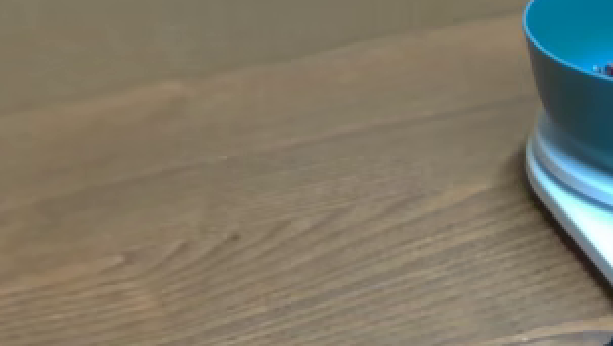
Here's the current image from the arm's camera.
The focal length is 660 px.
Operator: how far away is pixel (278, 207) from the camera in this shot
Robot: About 41.6 centimetres from the camera.
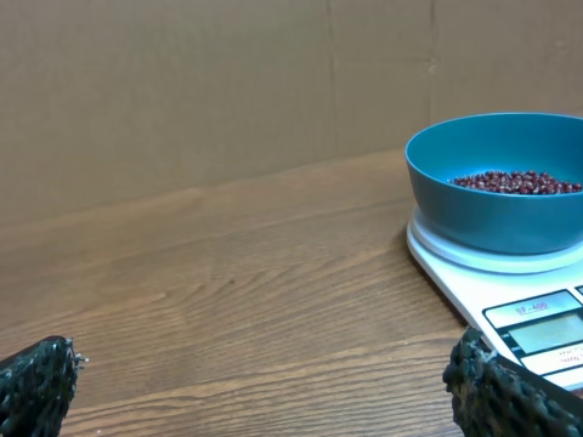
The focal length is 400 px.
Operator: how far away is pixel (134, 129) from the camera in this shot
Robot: About 55.8 centimetres from the camera.
